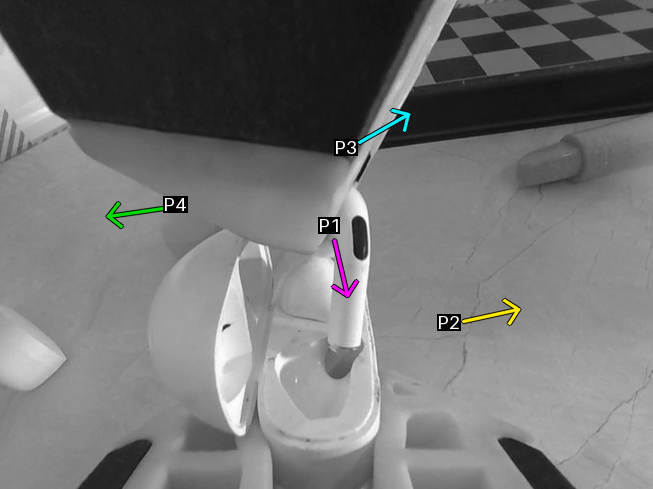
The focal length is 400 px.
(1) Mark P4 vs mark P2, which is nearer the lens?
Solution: mark P2
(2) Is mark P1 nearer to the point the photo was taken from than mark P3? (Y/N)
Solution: Y
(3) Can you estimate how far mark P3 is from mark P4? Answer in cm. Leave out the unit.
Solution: 25.1
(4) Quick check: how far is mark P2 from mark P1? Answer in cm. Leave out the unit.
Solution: 17.4
